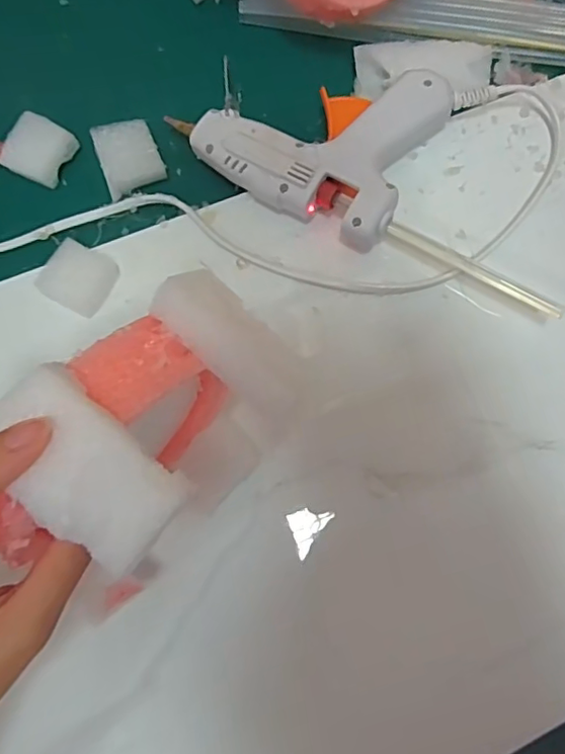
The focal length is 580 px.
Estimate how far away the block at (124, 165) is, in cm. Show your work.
Edge pixels: (105, 124), (130, 195)
True size ≈ 4.2 cm
Apparent size = √((130 - 105)² + (195 - 124)²) = 75 px
Depth = focal length × true size / apparent size = 580 × 4.2 / 75 = 32.5 cm
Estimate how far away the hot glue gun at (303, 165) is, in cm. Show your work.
Edge pixels: (201, 116), (392, 222)
True size ≈ 12.3 cm
Apparent size = √((392 - 201)² + (222 - 116)²) = 218 px
Depth = focal length × true size / apparent size = 580 × 12.3 / 218 = 32.7 cm
